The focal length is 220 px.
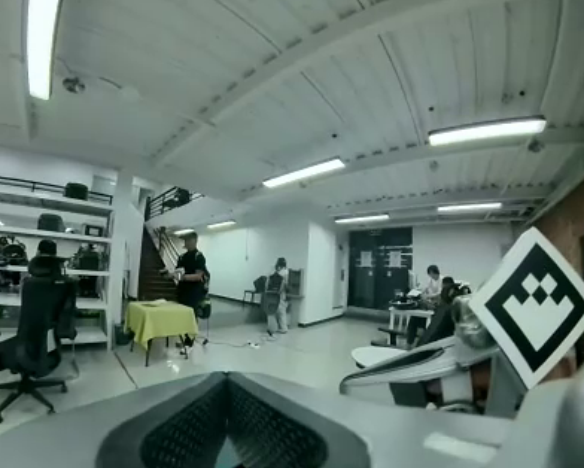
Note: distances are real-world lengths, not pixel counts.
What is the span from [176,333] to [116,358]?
31.19 inches

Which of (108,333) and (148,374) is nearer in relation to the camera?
(148,374)

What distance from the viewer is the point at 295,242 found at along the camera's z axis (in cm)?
514.0

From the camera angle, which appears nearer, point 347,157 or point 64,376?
point 64,376

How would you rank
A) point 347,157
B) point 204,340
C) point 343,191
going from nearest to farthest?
point 204,340, point 347,157, point 343,191

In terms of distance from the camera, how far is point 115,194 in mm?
2572

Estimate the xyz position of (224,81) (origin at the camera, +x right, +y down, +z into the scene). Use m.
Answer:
(-0.558, -1.486, 1.913)

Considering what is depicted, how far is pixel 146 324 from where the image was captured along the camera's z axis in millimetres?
1822

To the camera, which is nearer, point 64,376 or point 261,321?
point 64,376

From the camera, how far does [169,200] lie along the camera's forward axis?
5844 mm

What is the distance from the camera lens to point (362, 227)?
22.184 feet

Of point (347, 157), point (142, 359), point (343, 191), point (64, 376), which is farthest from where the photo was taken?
point (343, 191)

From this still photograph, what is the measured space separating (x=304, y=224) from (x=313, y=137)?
2.398 meters

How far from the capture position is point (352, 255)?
269.06 inches

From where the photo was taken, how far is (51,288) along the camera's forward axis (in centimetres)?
86.5

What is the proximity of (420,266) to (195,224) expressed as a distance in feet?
20.309

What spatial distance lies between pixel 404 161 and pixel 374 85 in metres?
1.348

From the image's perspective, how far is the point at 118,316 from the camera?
2.278m

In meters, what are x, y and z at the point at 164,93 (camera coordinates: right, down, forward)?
(-1.190, -1.503, 1.891)

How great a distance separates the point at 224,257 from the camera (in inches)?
240.03

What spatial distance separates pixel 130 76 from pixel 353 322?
21.140ft

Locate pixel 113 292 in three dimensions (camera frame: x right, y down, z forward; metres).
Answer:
(-2.303, 0.743, 2.260)

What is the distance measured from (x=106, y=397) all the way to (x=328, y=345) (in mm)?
3347
